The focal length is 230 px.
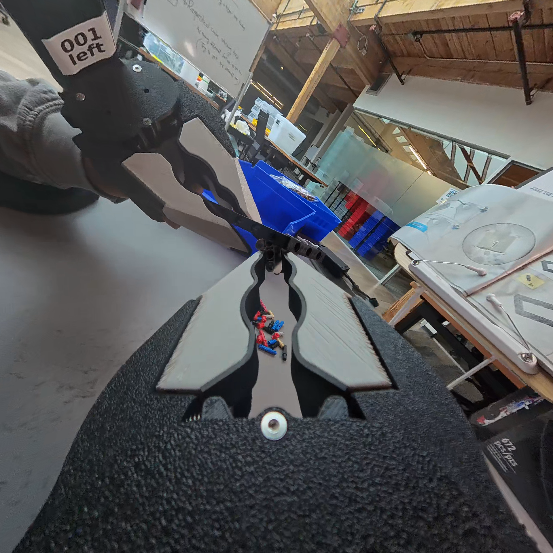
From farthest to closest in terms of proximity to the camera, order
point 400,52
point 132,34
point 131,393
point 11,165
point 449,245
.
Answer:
point 400,52, point 132,34, point 449,245, point 11,165, point 131,393

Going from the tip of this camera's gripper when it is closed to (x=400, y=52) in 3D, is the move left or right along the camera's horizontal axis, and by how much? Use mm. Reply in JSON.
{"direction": "right", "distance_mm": 2474}

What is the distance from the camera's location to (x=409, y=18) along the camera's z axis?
3383 millimetres

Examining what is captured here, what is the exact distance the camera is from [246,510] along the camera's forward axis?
4.0cm

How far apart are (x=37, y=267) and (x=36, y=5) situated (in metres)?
0.17

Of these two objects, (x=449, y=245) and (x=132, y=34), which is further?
(x=132, y=34)

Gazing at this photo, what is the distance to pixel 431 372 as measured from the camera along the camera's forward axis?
0.221 feet

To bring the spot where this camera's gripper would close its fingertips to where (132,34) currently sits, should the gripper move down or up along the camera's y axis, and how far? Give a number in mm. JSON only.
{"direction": "up", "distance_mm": 2148}

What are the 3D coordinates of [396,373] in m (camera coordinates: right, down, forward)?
(0.035, 0.028, 0.067)

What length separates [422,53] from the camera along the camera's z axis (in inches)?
168.52

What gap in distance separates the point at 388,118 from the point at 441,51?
1121 millimetres

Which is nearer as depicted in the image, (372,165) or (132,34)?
(132,34)

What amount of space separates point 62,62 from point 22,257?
0.15m

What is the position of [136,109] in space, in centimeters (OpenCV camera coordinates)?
(-9.6, -11.4, 15.8)

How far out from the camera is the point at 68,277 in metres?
0.21

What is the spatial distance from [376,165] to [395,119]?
886mm

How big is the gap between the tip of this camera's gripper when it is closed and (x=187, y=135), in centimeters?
10.8

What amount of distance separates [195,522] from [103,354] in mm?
182

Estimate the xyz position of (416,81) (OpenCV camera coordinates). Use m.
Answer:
(2.686, -3.761, 4.465)

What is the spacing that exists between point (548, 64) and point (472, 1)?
4.431ft

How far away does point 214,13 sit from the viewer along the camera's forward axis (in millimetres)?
1743

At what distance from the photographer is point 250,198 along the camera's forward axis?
17.2 cm

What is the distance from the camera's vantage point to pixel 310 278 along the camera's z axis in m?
0.11

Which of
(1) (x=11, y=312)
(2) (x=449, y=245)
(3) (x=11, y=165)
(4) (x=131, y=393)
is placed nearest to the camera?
(4) (x=131, y=393)

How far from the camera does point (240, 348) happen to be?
0.07 metres

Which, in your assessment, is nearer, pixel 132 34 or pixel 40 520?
pixel 40 520

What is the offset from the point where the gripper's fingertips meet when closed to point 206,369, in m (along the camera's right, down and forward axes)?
(-0.020, 0.042, -0.085)
